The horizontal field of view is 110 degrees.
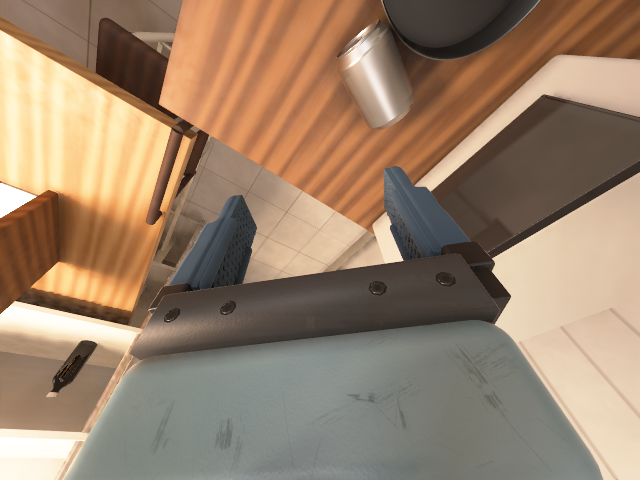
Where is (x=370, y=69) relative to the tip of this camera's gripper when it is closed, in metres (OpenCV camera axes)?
(0.076, -0.220, 0.175)

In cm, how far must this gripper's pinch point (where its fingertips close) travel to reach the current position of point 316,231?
166.0

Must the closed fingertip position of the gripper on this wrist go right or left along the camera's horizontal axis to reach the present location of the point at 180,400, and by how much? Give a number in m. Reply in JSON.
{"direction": "left", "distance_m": 0.027}

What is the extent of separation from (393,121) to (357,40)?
126 millimetres

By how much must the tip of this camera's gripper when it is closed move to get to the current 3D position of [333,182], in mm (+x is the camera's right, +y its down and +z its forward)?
(36, -111, 390)

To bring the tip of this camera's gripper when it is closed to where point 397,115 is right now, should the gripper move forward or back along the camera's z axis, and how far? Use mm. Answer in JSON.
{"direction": "forward", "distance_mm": 217}

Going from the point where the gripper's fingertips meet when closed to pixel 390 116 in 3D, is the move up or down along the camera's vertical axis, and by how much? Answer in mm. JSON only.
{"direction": "up", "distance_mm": 175}

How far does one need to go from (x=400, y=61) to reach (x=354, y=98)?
0.080 meters

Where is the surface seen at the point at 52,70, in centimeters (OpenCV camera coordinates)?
(-56.9, -36.0, 48.0)

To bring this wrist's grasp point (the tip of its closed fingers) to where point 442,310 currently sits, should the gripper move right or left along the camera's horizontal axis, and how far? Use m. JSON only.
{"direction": "right", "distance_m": 0.032}

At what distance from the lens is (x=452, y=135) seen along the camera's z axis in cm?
48.0

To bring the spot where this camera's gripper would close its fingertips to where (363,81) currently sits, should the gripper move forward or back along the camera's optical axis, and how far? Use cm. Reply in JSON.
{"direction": "forward", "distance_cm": 18.8}

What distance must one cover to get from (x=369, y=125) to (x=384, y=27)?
127mm

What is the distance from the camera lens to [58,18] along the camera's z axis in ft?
3.152

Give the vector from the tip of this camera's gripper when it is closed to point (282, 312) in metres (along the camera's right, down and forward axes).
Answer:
(-0.007, 0.046, -0.090)

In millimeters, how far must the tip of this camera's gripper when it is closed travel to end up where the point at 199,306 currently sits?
101

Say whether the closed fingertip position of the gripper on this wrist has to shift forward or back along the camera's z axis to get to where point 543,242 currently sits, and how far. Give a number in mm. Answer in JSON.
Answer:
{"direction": "forward", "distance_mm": 171}

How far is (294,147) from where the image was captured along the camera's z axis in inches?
18.98

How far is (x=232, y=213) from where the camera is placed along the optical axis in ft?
0.425

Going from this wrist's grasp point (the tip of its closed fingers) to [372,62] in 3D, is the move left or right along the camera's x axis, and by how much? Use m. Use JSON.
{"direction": "right", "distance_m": 0.078}
